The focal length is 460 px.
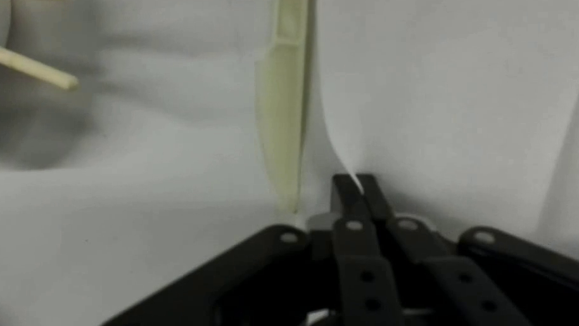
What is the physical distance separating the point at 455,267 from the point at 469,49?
2.84 inches

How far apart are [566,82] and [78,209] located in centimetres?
21.4

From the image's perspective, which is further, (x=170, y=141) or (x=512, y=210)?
(x=170, y=141)

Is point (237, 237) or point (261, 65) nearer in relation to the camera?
point (261, 65)

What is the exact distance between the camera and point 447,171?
16.0cm

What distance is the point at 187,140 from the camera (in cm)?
19.1

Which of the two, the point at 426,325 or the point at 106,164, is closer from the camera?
the point at 426,325

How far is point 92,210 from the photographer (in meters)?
0.228

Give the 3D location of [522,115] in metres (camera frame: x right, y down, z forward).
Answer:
(0.071, -0.014, 0.146)

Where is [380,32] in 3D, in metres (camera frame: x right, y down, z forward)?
(0.029, -0.041, 0.149)

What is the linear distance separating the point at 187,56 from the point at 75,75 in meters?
0.057

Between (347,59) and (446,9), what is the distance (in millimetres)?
33

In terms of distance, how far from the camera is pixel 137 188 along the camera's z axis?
0.211 meters

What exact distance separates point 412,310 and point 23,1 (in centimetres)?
19.0

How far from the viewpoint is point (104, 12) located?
179 mm

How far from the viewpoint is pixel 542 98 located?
14.2 centimetres

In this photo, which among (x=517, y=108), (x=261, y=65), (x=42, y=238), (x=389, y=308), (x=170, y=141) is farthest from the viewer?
(x=42, y=238)

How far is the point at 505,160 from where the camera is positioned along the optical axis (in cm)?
15.3

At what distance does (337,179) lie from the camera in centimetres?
16.3

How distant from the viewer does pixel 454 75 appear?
0.147 m

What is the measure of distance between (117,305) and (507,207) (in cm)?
20.3

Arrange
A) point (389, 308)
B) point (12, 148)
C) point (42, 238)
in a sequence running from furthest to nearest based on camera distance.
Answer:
point (42, 238)
point (12, 148)
point (389, 308)

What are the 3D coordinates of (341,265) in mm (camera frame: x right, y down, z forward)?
(11, 22, 102)
